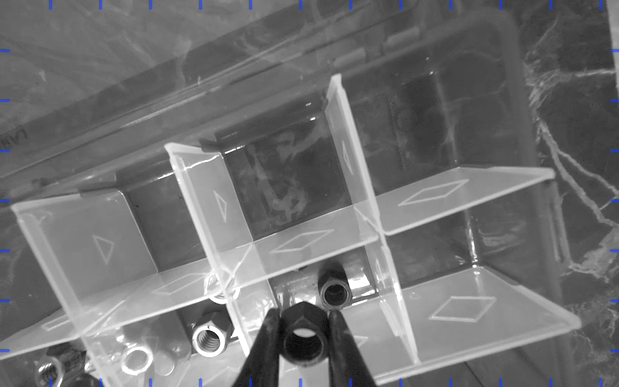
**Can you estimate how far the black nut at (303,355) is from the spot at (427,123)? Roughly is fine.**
0.14m

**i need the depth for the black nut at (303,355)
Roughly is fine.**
0.09m

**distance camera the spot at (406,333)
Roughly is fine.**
0.10m

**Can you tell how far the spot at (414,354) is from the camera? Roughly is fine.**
0.10m

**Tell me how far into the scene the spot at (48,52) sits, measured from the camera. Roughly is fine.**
0.14m

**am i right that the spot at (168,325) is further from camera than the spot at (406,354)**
Yes

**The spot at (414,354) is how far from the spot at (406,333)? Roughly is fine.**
0.01m

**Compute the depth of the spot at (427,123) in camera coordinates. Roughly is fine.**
0.14m

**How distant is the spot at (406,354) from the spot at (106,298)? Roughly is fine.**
0.16m

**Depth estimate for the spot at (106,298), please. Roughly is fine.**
0.12m

